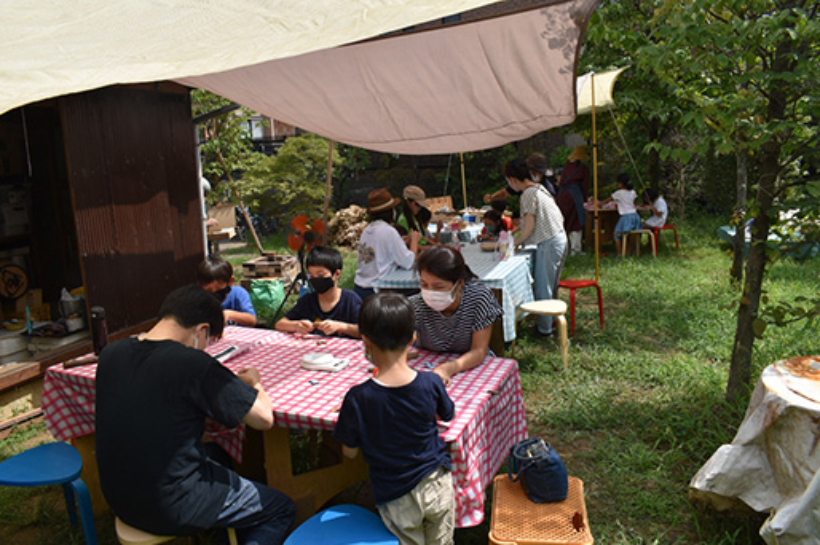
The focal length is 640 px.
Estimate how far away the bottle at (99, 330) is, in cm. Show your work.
Opposite edges: (94, 305), (100, 353)
Actual size ≈ 27.0 cm
Size in pixels = √((100 - 94)² + (353 - 305)²) = 48 px
Depth = focal length · actual size / size in pixels = 640 · 27.0 / 48 = 360.0 cm
